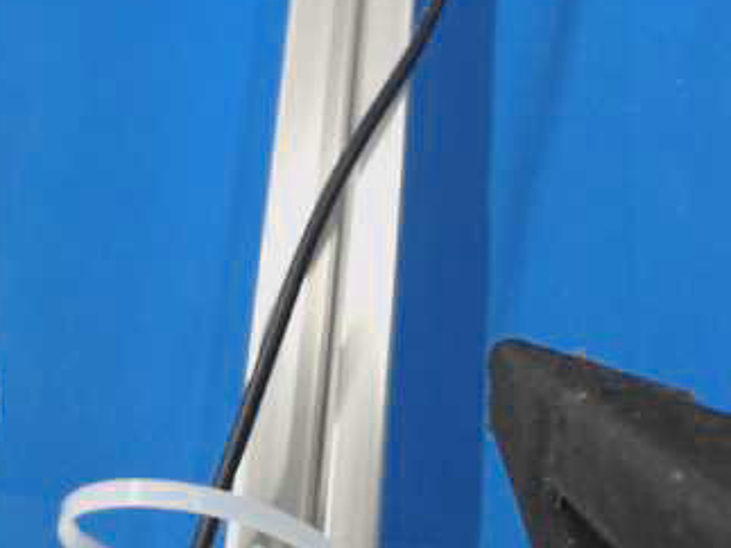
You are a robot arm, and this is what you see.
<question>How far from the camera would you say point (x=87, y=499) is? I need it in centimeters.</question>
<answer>It's roughly 23.0 cm from the lens.</answer>
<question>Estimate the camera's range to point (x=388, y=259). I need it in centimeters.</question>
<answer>Roughly 31.1 cm from the viewpoint.</answer>
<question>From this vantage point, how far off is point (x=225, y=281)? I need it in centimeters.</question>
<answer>The depth is 33.7 cm.</answer>
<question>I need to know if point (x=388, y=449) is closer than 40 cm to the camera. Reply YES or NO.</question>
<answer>YES.</answer>
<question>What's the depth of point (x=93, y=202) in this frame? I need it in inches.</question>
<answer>Estimated at 13.6 in.</answer>
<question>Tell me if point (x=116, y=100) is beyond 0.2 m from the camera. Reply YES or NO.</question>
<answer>YES.</answer>
